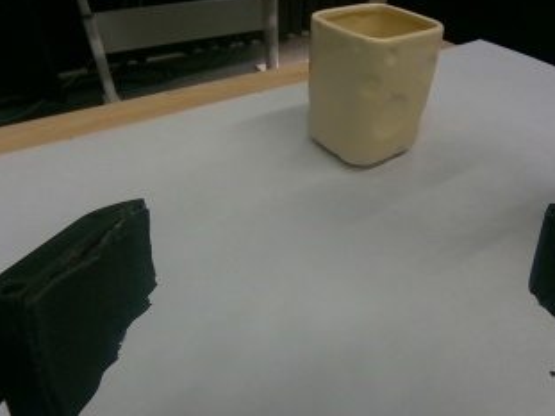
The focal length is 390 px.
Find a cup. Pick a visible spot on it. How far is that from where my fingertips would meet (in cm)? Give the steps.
Where the fingertips would meet: at (338, 228), depth ≈ 11.4 cm
Cup: at (375, 41), depth ≈ 26.2 cm
Forward = object depth - fingertip depth = 26.2 - 11.4 = 14.8 cm
Right of the fingertips ≈ 3.8 cm
Down from the fingertips ≈ -11.6 cm
Distance = sqrt(forward^2 + right^2 + down^2) = sqrt(14.8^2 + 3.8^2 + (-11.6)^2) = 19.2 cm
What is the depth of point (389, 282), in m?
0.245
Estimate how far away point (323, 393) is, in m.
0.192
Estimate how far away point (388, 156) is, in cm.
33.7
